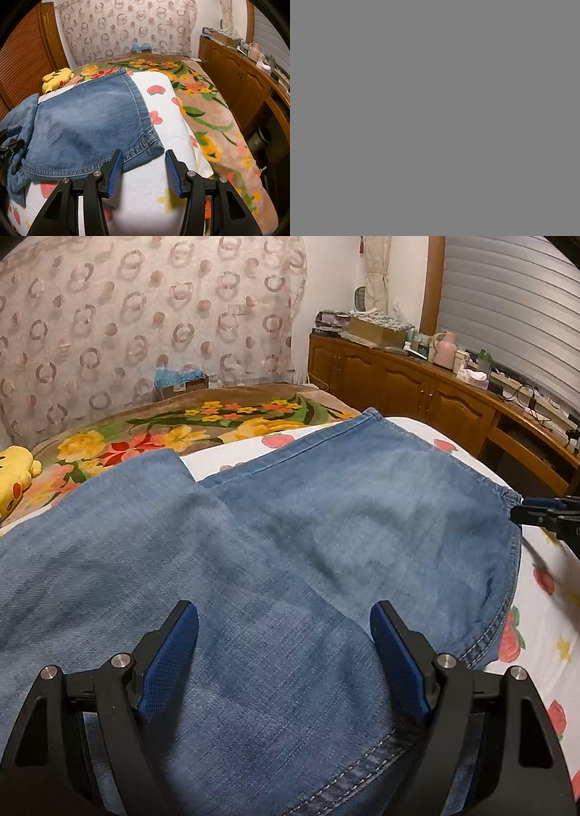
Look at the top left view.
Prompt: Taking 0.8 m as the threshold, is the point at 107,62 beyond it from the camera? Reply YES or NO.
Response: YES

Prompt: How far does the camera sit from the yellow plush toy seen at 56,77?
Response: 0.785 m

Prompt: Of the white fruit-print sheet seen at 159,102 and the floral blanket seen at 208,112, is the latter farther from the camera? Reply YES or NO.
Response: YES

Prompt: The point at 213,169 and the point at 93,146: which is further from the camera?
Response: The point at 213,169

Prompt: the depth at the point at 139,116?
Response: 0.172 m

